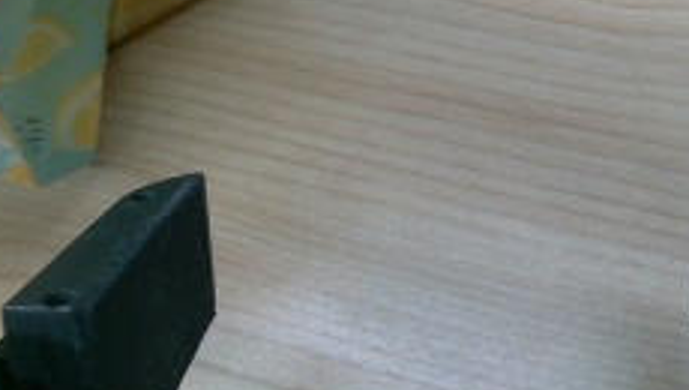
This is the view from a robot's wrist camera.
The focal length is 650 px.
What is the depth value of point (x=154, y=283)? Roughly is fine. The depth is 80mm.
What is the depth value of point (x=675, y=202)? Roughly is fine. The depth is 128mm.
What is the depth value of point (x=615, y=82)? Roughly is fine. The depth is 144mm.
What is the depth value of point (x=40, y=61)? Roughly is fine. The depth is 138mm.
